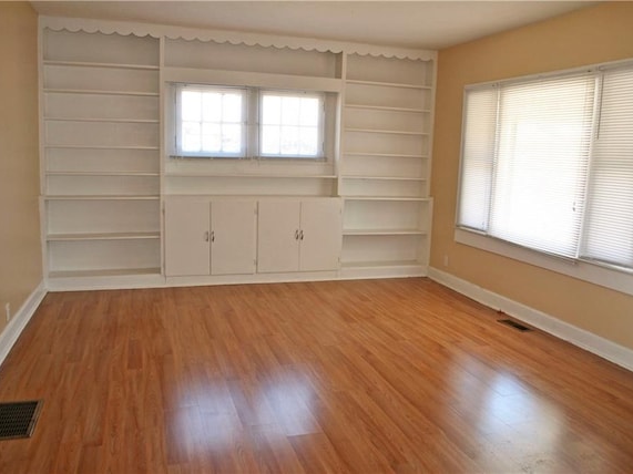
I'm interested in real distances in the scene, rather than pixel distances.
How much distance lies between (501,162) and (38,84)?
14.6 ft

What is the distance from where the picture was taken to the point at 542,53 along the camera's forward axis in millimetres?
4650

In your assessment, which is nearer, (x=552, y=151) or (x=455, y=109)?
(x=552, y=151)

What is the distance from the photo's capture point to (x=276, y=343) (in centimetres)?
410

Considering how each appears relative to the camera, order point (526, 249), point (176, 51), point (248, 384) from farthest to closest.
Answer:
1. point (176, 51)
2. point (526, 249)
3. point (248, 384)

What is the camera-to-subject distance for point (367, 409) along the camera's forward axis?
310cm

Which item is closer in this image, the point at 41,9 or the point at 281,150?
the point at 41,9

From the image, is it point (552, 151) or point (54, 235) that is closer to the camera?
point (552, 151)

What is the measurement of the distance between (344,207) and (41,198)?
3190mm

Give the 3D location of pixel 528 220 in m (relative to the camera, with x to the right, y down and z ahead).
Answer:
(1.86, -0.14, 4.80)

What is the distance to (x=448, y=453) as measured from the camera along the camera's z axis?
266 centimetres

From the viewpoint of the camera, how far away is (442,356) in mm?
3972

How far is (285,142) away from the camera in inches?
243

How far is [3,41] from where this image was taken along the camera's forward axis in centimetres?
379

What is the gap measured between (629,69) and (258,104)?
3.57 meters

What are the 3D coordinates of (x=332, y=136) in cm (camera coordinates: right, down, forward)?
(18, -116, 633)

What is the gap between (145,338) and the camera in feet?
13.6

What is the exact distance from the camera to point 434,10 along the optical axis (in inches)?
177

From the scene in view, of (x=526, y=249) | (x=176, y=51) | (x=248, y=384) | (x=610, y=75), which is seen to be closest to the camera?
(x=248, y=384)

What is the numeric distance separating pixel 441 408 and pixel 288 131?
3.86m

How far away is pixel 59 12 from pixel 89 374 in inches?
135

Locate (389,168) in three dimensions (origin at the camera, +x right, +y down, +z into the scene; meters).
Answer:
(0.89, -0.83, 6.62)

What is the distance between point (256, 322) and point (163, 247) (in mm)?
1611
